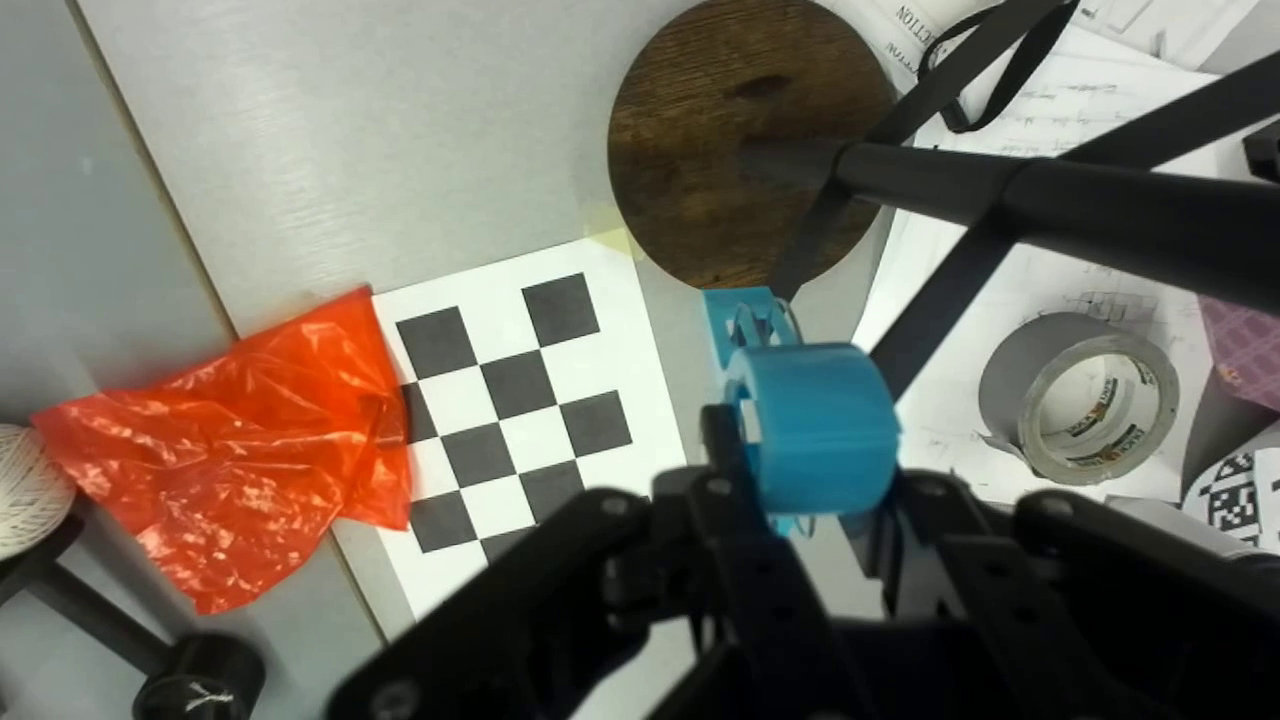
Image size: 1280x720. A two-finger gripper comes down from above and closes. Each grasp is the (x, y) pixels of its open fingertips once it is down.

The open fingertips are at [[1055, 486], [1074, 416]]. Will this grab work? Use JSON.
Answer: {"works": true}

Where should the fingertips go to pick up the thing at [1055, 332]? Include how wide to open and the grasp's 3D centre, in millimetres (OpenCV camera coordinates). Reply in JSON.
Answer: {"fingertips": [[1028, 486], [1048, 410]], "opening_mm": 55, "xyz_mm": [262, 58, 486]}

